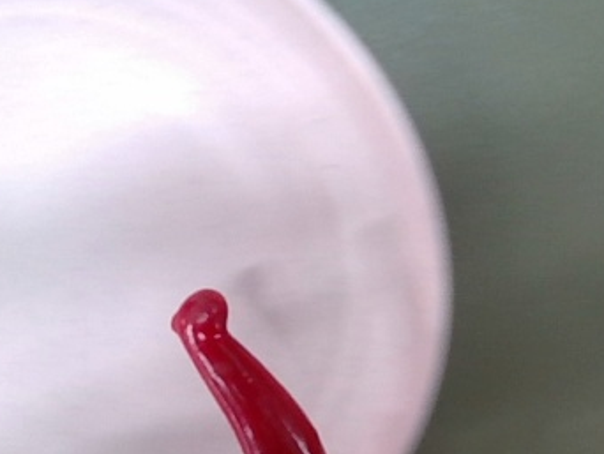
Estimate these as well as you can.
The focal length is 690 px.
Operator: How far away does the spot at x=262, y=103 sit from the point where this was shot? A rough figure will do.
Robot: 180 mm
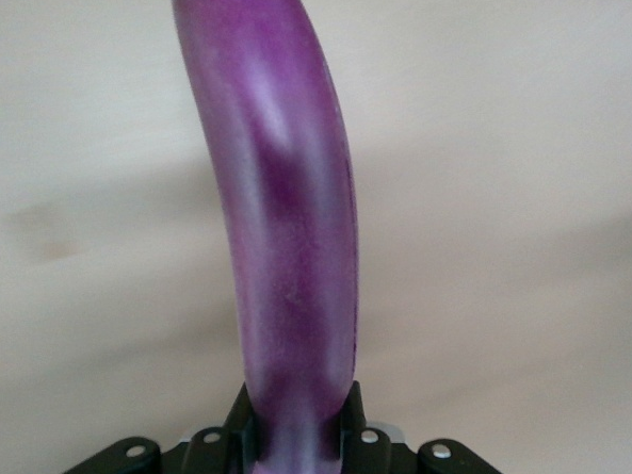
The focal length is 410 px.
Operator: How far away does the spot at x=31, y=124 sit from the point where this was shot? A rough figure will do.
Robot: 204 mm
